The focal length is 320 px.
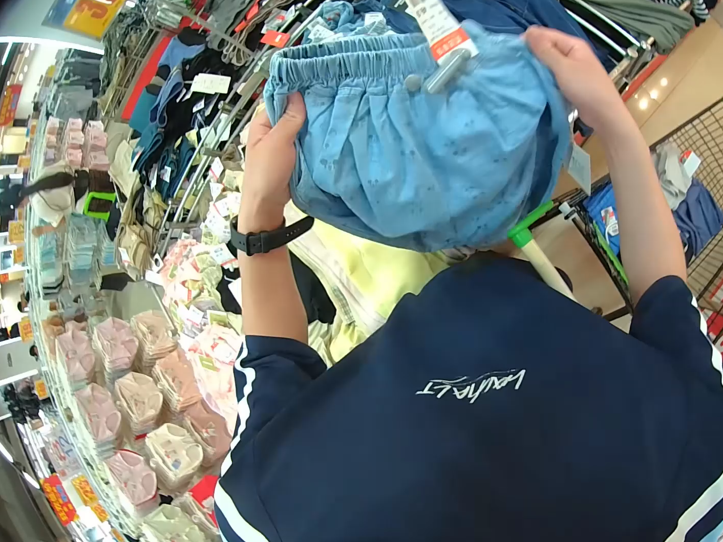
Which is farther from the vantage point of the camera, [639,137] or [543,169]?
[543,169]

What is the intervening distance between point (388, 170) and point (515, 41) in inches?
7.40

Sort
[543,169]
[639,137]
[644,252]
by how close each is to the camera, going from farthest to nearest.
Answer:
[543,169] → [644,252] → [639,137]

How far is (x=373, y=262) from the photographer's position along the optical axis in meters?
0.622

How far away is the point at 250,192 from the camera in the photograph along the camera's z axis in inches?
10.62

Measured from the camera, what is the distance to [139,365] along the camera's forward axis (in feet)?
6.498

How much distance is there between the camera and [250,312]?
35.0cm

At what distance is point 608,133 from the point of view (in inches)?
8.44

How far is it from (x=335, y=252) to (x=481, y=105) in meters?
0.491

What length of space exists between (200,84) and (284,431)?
97.3 cm

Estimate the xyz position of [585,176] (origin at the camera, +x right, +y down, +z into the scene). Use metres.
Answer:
(0.300, -0.136, 0.335)

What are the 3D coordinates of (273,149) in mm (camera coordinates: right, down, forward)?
(-78, -104, 250)

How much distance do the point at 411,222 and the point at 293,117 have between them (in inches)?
7.04

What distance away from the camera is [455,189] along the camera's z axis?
13.17 inches

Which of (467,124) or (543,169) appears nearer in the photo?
(467,124)

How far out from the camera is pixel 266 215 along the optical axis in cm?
29.6

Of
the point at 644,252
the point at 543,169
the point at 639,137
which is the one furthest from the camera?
the point at 543,169

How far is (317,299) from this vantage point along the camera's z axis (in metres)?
0.729

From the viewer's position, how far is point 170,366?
182.4 cm

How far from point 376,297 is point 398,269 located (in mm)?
72

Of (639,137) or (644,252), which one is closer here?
(639,137)

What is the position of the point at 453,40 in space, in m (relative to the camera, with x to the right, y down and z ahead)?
(0.074, -0.212, 0.221)

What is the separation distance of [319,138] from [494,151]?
175mm
